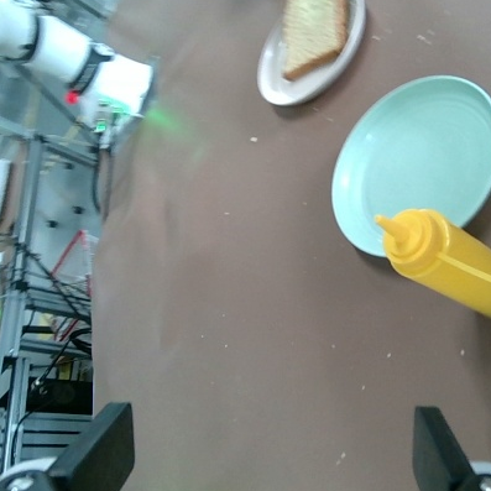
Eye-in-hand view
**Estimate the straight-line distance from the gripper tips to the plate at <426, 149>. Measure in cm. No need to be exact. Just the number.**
40

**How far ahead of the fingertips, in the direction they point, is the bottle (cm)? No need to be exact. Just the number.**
14

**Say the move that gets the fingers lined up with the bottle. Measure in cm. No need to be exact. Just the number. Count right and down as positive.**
8, -4

